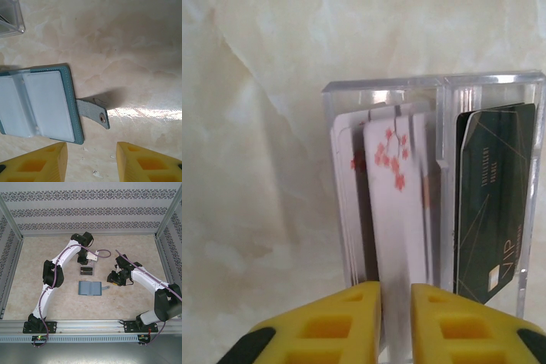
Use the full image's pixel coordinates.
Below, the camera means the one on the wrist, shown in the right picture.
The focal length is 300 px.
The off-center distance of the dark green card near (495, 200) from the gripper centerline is 1.5 inches right.
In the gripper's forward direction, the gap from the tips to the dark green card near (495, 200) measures 1.4 inches.
